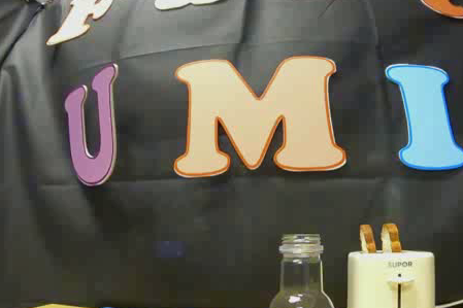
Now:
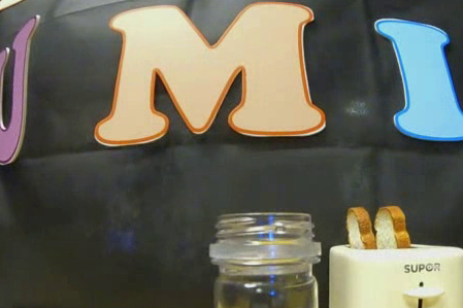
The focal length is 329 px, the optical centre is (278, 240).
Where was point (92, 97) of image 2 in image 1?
[166, 135]
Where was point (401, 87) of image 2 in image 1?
[406, 126]
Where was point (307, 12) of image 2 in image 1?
[331, 65]
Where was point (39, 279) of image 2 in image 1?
[122, 276]
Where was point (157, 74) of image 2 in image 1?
[218, 121]
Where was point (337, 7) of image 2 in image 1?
[355, 55]
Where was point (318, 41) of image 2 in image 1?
[340, 89]
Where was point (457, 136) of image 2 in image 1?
[450, 165]
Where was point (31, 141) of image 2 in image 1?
[118, 169]
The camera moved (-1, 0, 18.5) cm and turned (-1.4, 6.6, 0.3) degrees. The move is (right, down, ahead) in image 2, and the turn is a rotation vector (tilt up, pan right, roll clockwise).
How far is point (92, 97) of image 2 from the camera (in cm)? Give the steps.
In image 1: (166, 135)
Lens distortion: too large to triangulate
Depth by eye ≈ 46.0 cm
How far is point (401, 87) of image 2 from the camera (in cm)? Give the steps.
In image 1: (406, 126)
Lens distortion: too large to triangulate
Depth by eye ≈ 49.2 cm
